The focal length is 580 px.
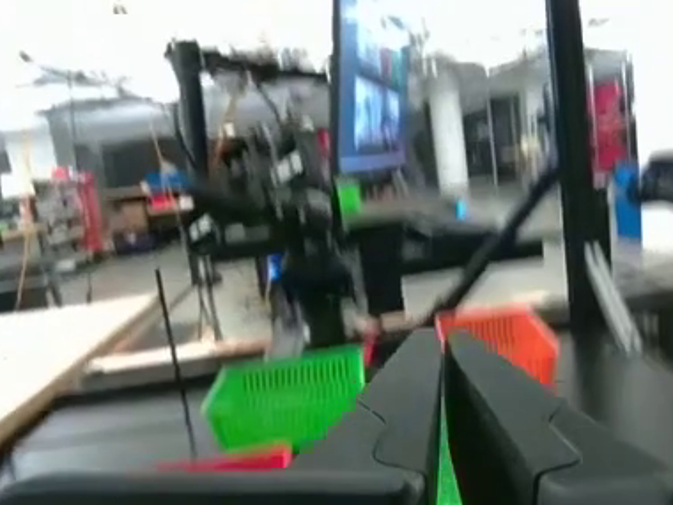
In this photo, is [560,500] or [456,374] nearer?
[560,500]

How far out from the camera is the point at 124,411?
60.2cm

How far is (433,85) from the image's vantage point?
133.10 inches

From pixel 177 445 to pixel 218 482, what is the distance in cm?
52.3

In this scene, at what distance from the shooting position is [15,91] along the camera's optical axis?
12.561 feet

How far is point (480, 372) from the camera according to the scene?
8.3 cm

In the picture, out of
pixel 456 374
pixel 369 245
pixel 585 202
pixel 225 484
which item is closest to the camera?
pixel 225 484

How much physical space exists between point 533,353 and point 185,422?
0.340 m

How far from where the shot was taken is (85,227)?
400.7 centimetres

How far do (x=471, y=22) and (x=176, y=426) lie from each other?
330.4 cm

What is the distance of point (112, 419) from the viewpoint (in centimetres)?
59.4

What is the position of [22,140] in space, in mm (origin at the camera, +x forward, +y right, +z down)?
(3884, -2018, -721)

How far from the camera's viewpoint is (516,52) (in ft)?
11.048

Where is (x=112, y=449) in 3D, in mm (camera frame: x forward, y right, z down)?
(532, -199, 177)

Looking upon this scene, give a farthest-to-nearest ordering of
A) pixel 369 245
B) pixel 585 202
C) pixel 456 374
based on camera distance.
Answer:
pixel 369 245 > pixel 585 202 > pixel 456 374

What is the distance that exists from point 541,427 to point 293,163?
0.584 meters

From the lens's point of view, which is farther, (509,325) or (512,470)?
(509,325)

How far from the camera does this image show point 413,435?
6.5cm

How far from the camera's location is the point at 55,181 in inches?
155.35

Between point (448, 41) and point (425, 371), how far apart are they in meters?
3.553

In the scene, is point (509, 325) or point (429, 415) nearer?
point (429, 415)

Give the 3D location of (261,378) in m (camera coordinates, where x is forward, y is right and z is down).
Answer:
(0.569, -0.072, 0.123)

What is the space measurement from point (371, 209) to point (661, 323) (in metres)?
0.602
